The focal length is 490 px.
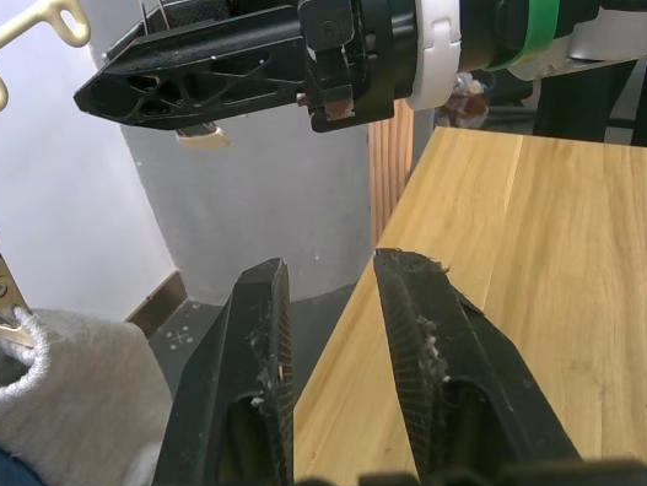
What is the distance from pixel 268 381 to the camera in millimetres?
66

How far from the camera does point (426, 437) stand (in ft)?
0.233

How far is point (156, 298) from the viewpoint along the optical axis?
119.9 cm

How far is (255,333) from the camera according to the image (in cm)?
7.3

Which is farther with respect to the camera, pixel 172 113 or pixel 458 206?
pixel 458 206

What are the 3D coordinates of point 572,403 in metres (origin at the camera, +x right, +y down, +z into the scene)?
(0.156, 0.100, 0.308)

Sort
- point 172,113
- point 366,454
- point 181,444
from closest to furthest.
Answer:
point 181,444
point 172,113
point 366,454

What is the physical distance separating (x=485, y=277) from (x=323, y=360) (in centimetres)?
14.6

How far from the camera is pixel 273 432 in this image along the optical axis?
0.214 feet

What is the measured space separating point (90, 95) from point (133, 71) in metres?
0.018

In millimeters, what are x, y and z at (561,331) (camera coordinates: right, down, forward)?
(170, 64, 351)

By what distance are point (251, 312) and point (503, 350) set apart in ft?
0.127

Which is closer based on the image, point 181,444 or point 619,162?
point 181,444

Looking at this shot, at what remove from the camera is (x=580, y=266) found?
39.6cm

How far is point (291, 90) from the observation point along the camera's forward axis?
0.155m

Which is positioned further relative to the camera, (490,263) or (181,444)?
(490,263)

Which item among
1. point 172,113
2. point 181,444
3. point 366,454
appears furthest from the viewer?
point 366,454

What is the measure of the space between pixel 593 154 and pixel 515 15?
0.411 meters

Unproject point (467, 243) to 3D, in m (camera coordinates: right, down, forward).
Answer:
(0.123, 0.001, 0.419)

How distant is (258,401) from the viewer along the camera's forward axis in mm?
64

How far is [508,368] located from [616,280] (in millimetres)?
377

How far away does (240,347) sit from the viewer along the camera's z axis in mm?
71

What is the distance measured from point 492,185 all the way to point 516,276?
12.0cm
